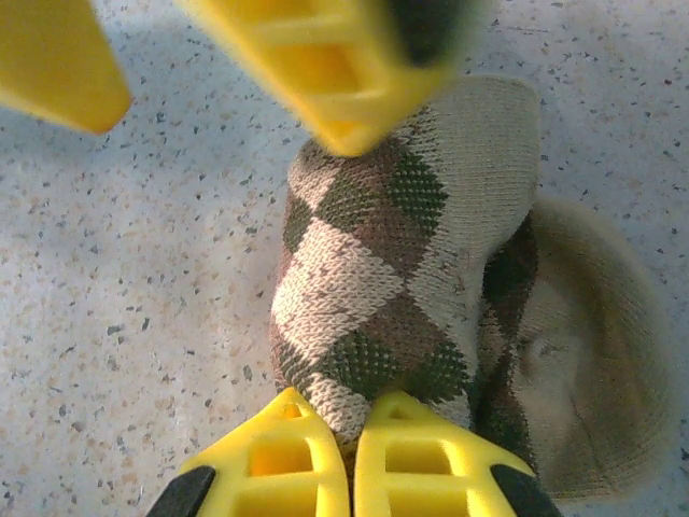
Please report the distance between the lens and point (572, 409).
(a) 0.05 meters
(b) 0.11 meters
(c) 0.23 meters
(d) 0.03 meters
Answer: b
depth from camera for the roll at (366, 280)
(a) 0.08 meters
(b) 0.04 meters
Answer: a
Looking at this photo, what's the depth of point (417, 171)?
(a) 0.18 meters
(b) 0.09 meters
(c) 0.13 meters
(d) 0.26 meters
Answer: b
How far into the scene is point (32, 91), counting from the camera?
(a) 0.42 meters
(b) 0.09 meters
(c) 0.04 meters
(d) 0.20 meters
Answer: b
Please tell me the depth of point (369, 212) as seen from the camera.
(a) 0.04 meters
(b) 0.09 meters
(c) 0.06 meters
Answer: b
